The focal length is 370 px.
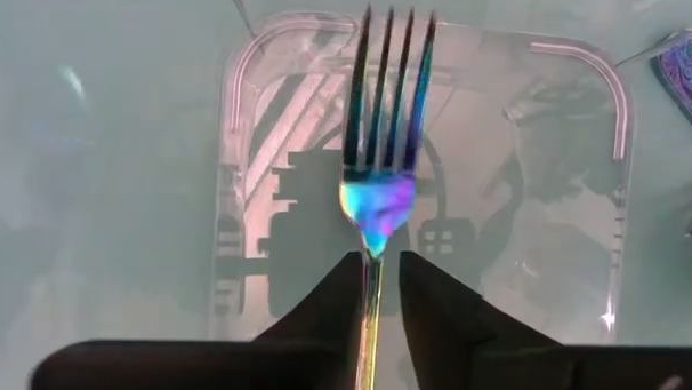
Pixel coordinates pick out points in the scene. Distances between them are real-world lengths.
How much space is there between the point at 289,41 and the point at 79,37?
72mm

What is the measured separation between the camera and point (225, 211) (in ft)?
0.433

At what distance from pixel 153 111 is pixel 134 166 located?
0.020m

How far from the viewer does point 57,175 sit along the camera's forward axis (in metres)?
0.127

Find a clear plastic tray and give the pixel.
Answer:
(616,141)

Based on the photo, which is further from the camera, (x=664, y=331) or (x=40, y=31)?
(x=664, y=331)

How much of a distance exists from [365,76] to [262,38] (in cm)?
3.9

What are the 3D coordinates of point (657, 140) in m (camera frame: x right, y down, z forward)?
(0.121, -0.021, 0.143)

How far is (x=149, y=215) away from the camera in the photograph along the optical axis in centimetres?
13.0

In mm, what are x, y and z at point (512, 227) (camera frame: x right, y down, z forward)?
(63, 12, 140)

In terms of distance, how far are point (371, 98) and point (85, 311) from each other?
0.413ft

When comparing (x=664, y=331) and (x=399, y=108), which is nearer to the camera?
(x=399, y=108)

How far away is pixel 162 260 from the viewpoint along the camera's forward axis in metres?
0.131

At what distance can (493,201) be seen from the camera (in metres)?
0.139

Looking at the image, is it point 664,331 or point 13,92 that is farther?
point 664,331

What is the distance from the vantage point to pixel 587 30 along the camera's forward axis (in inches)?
5.50

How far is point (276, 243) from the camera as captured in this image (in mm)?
134

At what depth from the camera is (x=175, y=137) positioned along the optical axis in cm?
13.0
